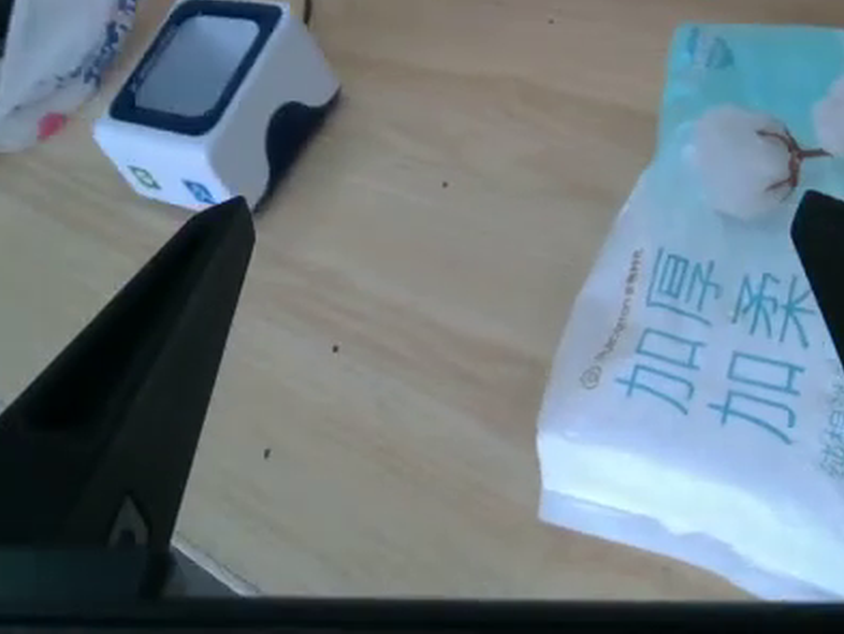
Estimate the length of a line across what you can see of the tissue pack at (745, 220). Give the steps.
Physical span ≈ 21.0 cm
Edges: (711, 569), (764, 26)
Span in the image = √((764 − 711)² + (569 − 26)²) = 546 px
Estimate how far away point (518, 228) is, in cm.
33.5
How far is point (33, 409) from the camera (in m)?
0.077
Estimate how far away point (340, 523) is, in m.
0.284
